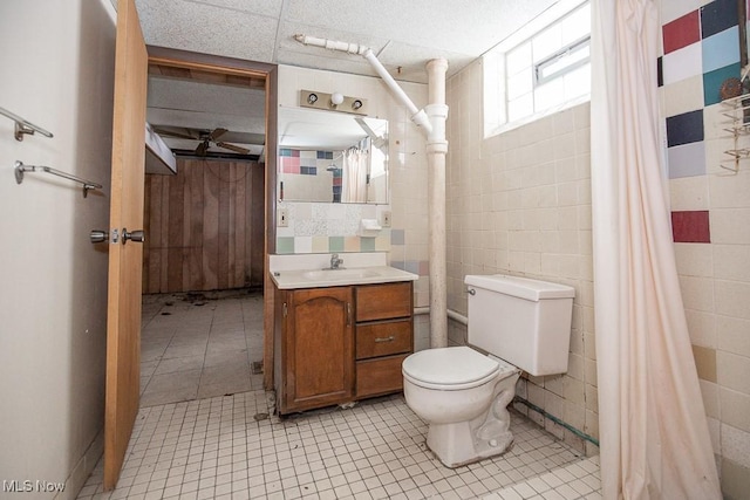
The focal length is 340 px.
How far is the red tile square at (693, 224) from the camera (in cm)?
120.3
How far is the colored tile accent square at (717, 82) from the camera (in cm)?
112.1
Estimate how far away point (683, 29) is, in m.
1.203
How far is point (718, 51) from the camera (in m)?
1.104
